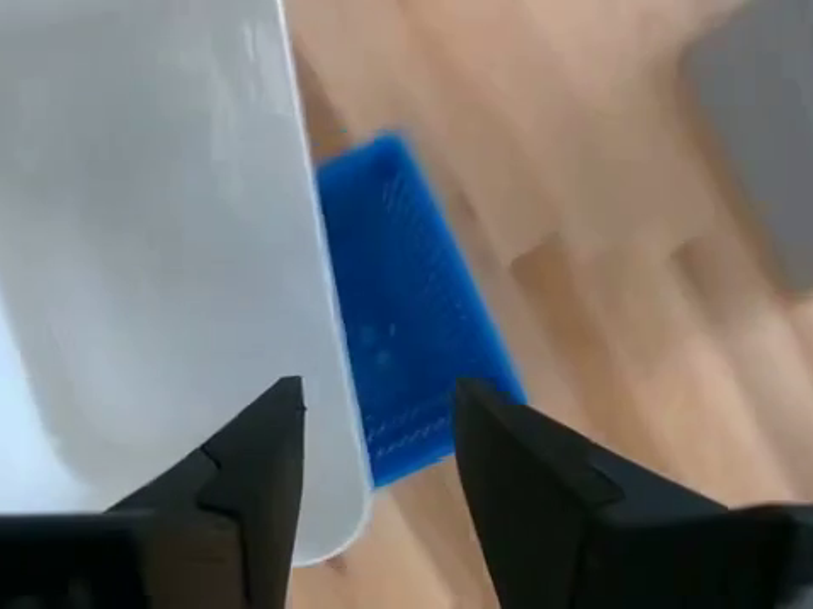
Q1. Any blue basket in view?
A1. Yes

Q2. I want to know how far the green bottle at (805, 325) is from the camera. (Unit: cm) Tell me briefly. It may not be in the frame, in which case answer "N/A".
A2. N/A

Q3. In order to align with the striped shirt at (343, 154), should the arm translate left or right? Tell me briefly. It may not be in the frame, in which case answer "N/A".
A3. N/A

